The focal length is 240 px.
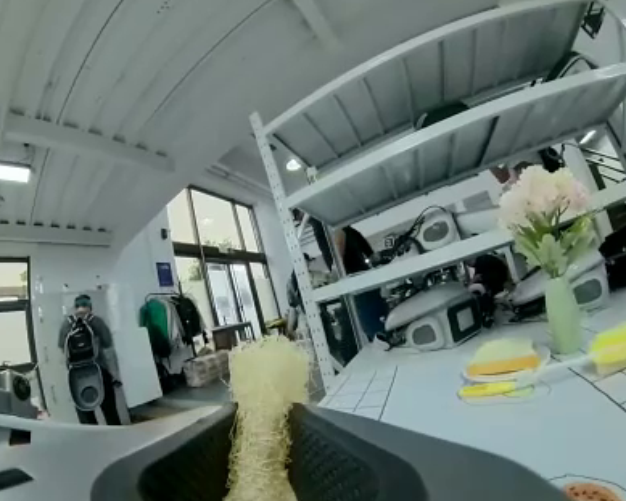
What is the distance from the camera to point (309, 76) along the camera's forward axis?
185.2 centimetres

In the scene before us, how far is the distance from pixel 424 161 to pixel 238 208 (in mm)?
5874

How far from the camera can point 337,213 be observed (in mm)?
1395

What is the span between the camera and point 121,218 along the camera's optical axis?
2.78 meters

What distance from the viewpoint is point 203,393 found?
7.542 ft

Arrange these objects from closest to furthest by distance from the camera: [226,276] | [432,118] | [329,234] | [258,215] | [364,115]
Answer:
[432,118] < [364,115] < [329,234] < [226,276] < [258,215]

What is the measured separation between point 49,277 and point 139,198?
1.63 metres

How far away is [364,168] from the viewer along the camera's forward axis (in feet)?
3.09

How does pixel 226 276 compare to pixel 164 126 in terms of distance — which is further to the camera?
pixel 226 276

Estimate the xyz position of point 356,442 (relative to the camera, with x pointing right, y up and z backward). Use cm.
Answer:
(1.6, -6.0, -6.4)

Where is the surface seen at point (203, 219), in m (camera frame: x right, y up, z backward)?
(-2.421, 0.743, -5.126)

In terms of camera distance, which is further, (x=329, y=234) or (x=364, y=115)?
(x=329, y=234)

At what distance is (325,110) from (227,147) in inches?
56.59

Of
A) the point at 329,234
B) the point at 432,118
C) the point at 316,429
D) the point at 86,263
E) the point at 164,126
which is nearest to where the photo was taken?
the point at 316,429

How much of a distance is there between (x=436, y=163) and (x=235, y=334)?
3.89m

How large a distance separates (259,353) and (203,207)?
5824 millimetres

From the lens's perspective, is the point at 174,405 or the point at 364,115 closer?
the point at 364,115

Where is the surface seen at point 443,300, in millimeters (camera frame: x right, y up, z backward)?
(528, -185, -940)

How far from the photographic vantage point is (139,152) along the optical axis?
1948 millimetres

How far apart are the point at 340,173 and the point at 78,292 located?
126.49 inches

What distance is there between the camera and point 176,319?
3079mm

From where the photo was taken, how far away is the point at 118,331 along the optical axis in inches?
88.63

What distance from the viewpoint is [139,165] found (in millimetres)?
1934
